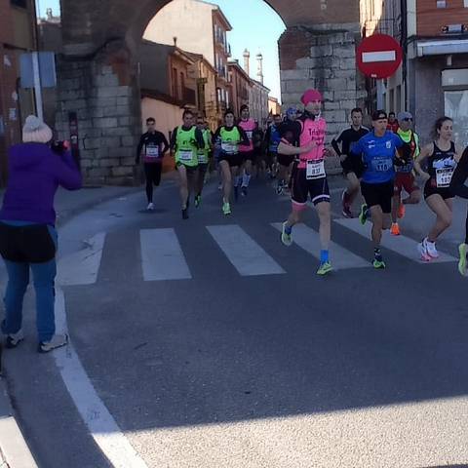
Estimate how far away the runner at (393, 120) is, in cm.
1410.9
